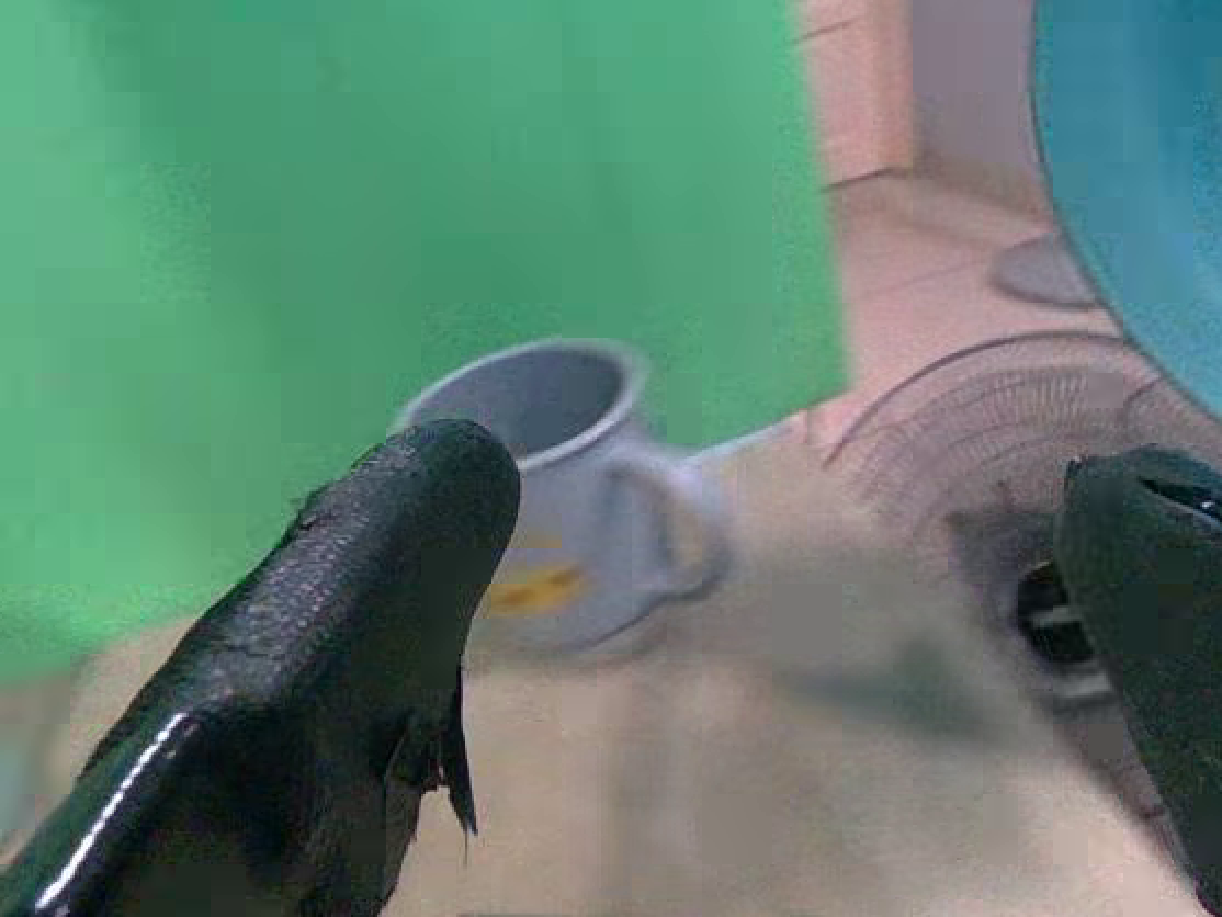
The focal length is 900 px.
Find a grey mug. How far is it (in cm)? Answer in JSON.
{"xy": [593, 562], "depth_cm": 29.1}
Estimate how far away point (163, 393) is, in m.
0.322
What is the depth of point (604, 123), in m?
0.323
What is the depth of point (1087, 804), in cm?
23.3
